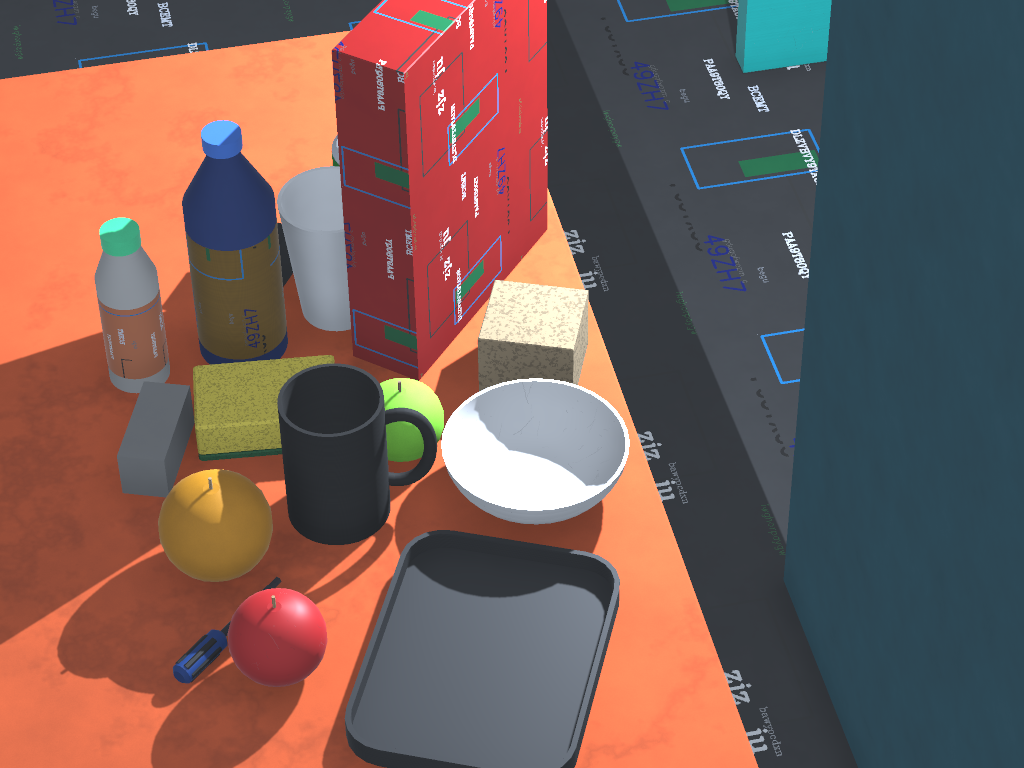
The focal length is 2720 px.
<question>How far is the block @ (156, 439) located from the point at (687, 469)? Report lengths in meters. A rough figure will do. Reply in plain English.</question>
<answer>Approximately 1.3 m.</answer>
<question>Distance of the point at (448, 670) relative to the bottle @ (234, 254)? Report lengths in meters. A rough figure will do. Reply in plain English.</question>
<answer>Approximately 0.4 m.</answer>
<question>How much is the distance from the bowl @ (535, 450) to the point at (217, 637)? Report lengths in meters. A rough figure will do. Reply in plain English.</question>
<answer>Approximately 0.3 m.</answer>
